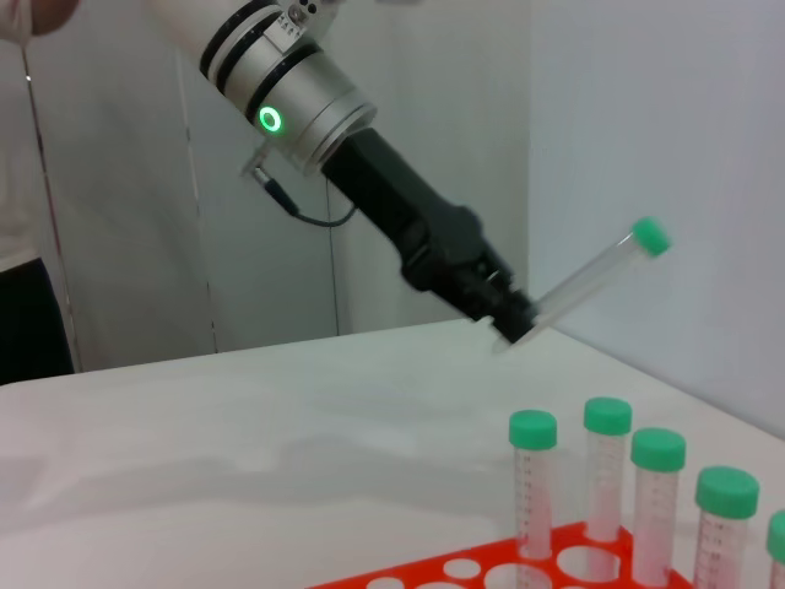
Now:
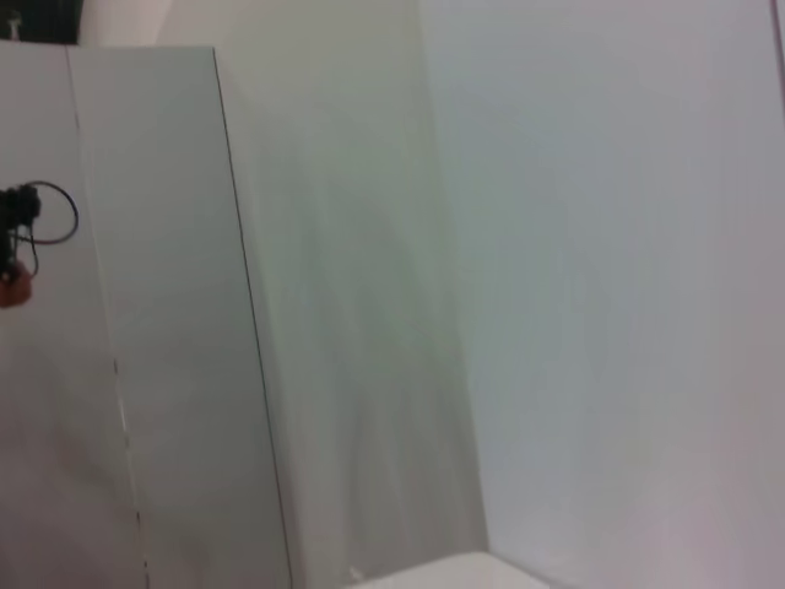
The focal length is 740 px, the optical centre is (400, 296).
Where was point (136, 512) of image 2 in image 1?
[204, 264]
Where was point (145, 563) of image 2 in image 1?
[211, 309]
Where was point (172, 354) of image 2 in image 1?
[240, 123]
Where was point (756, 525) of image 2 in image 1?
[747, 286]
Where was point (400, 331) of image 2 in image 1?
[464, 116]
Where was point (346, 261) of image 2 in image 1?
[418, 43]
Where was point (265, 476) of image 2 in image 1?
[320, 247]
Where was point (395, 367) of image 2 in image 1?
[455, 150]
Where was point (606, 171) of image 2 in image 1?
out of view
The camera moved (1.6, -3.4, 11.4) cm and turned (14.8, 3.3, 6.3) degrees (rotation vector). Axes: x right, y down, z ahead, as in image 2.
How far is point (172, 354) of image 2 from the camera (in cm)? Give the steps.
In image 1: (240, 123)
Lens distortion: small
Corrected for the turn = (240, 123) rotated by (-14.8, -3.3, -6.3) degrees = (191, 336)
Parallax in x = 191 - 172 = 19 px
Pixels from centre = 191 - 400 = -209 px
Depth = (focal length * move right - pixels from centre * move ahead) / parallax = (740 * 1.6 - (-209) * 11.4) / 19 = (1184 - (-2382.6)) / 19 = 3566.6 / 19 = 187.7 cm
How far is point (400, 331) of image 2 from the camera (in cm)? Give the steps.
In image 1: (464, 116)
Lens distortion: small
Corrected for the turn = (464, 116) rotated by (-14.8, -3.3, -6.3) degrees = (411, 307)
Parallax in y = 307 - 331 = -24 px
Pixels from centre = 307 - 296 = 11 px
Depth = (focal length * move down - pixels from centre * move ahead) / parallax = (740 * (-3.4) - 11 * 11.4) / (-24) = (-2516 - 125.4) / (-24) = -2641.4 / (-24) = 110.1 cm
